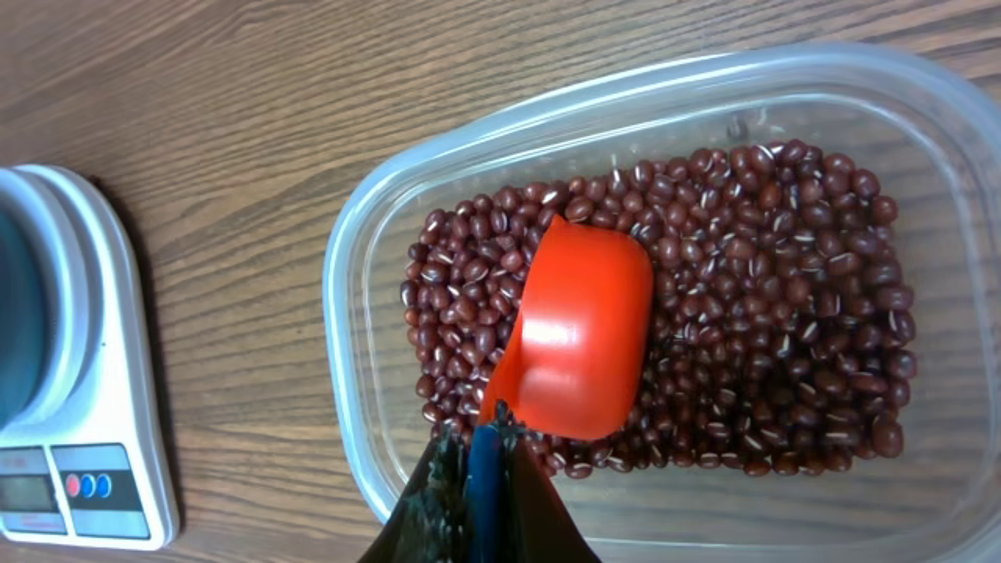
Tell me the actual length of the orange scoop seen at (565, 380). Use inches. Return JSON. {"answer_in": 2.3}
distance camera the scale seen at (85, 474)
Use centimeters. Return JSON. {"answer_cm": 28.0}
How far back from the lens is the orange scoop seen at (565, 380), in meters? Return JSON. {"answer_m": 0.133}
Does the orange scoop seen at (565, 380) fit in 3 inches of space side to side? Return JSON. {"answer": true}
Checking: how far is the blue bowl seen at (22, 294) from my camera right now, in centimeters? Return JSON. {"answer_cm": 23.8}
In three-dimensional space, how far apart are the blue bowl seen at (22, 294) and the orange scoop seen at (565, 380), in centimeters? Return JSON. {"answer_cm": 26.4}
